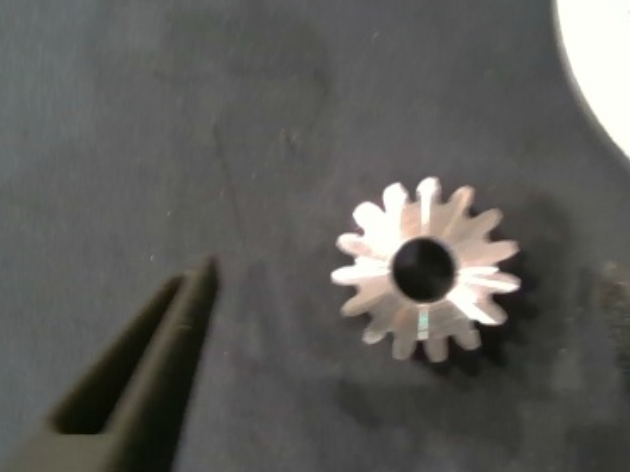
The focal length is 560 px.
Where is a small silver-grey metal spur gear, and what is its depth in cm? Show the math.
Location: (447, 300)
Edges: (384, 190), (463, 348)
Apparent size = √((463 − 384)² + (348 − 190)²) = 177 px
Physical size ≈ 4.7 cm
Distance from the camera = focal length × physical size / apparent size = 560 × 4.7 / 177 = 14.9 cm
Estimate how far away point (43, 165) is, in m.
0.162
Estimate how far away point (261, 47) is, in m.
0.154
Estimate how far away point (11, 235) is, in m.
0.164
